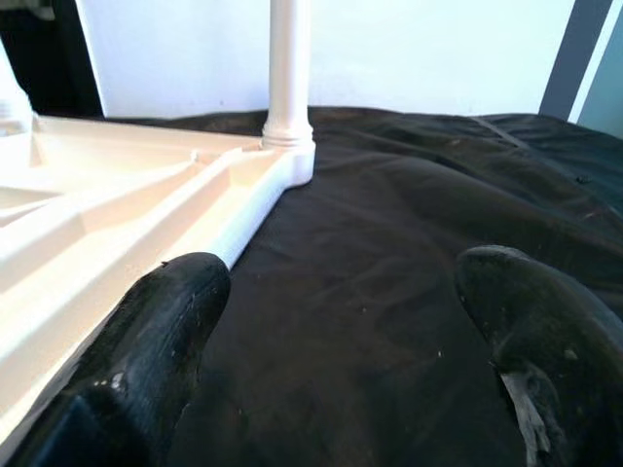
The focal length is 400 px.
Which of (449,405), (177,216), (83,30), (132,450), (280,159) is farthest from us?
(83,30)

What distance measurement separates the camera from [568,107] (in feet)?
2.362

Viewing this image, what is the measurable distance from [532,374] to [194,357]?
64 millimetres

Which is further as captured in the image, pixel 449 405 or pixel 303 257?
pixel 303 257

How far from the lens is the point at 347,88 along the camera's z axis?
25.12 inches

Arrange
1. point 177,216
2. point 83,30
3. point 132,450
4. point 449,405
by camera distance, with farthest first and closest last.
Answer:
point 83,30, point 177,216, point 449,405, point 132,450

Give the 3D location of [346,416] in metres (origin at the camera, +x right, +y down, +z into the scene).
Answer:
(0.015, 0.082, 0.169)

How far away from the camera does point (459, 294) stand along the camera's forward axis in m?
0.099

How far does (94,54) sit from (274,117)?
0.384m

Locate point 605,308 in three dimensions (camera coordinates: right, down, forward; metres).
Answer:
(0.049, 0.013, 0.065)

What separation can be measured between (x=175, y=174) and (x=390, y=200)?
197mm

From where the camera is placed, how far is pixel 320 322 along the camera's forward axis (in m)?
0.221

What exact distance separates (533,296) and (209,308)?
0.064m

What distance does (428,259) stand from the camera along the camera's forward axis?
278 mm

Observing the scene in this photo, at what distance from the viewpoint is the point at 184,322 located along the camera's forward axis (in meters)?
0.072

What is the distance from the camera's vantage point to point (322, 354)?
20.0 cm

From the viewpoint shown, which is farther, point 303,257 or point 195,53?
point 195,53

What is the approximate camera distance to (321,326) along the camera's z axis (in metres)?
0.218

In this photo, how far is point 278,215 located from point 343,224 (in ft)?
0.189

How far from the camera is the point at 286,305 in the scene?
0.233 metres

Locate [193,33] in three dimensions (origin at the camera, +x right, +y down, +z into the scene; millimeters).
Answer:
(-177, -291, 579)

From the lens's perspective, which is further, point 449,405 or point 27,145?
point 27,145

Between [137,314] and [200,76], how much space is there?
0.613 m
